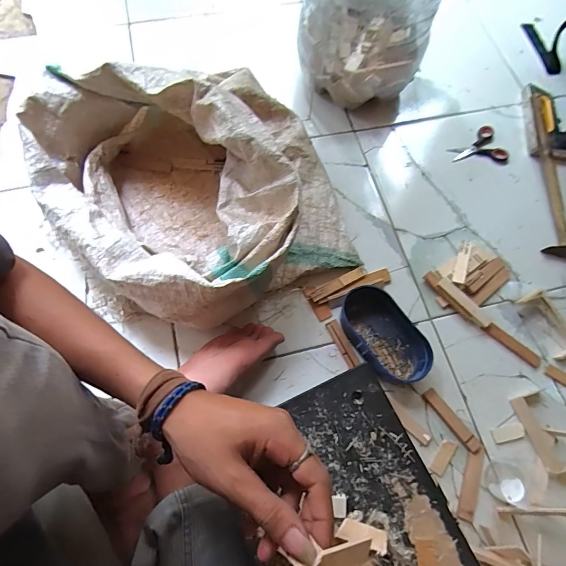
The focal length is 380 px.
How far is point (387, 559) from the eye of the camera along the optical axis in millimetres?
374

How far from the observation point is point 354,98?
71.2 centimetres

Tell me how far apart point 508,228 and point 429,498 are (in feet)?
1.64

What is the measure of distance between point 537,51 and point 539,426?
0.79m

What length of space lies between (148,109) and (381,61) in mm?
436

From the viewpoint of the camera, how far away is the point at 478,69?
81.5 centimetres

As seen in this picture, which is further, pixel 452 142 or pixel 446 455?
pixel 452 142

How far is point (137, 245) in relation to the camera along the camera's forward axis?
545mm

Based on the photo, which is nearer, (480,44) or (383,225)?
(383,225)

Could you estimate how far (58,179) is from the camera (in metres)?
0.57

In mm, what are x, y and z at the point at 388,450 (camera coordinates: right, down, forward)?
(114, 180, 411)

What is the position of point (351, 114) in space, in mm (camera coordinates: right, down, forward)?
(136, -334, 750)

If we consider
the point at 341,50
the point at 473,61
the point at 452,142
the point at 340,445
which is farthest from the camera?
the point at 473,61

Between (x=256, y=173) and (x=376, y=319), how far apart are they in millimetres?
289

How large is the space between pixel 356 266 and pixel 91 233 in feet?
1.31

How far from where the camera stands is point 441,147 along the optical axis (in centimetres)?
72.9

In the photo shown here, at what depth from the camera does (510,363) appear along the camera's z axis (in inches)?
22.76

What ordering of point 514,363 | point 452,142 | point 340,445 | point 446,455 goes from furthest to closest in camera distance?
point 452,142, point 514,363, point 446,455, point 340,445

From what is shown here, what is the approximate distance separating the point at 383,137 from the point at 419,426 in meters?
0.52

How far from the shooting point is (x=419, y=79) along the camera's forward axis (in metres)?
0.79

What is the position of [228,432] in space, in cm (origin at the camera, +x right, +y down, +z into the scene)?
(-3.7, 10.4, 26.6)

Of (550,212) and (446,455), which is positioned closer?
(446,455)

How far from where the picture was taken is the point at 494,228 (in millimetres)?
678
